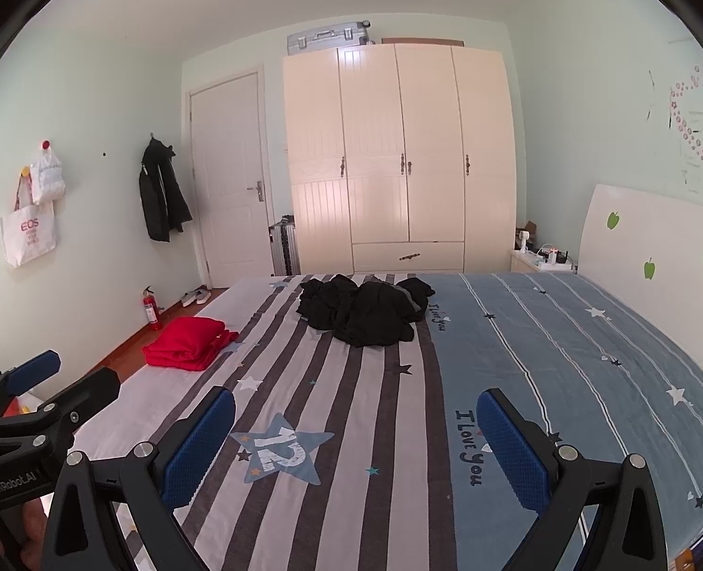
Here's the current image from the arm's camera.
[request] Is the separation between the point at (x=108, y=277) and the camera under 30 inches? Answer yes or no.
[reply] No.
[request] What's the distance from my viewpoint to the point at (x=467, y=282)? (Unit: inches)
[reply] 49.3 inches.
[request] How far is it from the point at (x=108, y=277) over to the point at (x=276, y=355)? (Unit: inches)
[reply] 70.7 inches.
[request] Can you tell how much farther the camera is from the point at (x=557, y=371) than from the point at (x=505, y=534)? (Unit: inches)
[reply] 13.3 inches.
